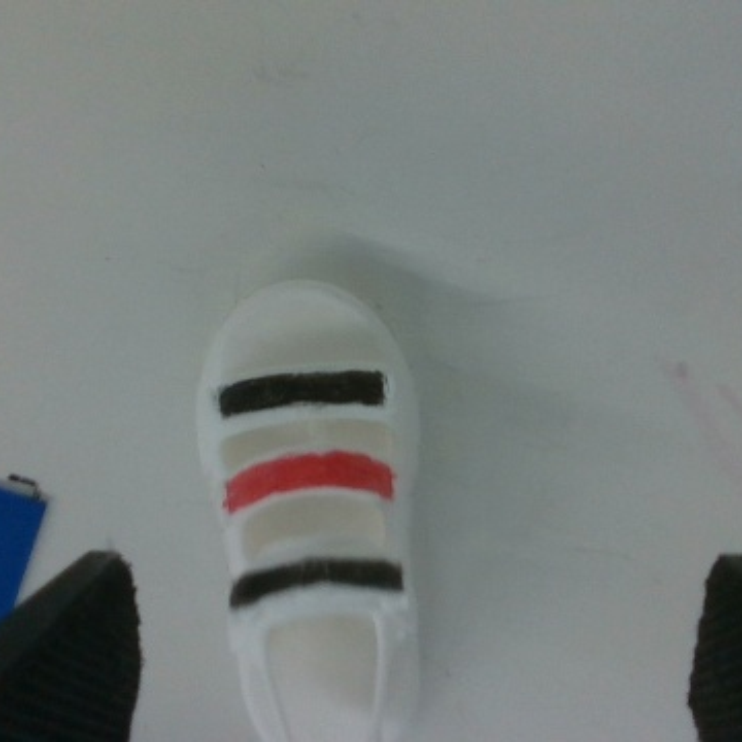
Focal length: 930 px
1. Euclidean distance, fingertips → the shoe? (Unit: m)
Approx. 0.102 m
